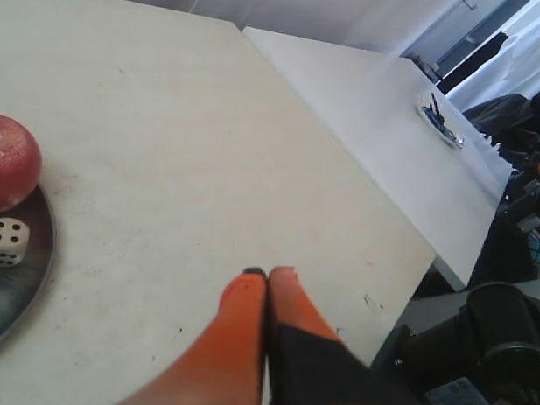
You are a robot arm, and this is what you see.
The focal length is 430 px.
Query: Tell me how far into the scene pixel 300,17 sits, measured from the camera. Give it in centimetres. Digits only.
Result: 135.0
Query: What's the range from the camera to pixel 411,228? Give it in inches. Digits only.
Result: 35.5
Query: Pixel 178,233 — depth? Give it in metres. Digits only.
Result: 0.486
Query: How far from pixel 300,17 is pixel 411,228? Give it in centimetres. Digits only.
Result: 80.7
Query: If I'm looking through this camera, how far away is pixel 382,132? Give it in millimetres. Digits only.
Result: 1184
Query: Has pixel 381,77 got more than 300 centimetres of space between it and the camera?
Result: No
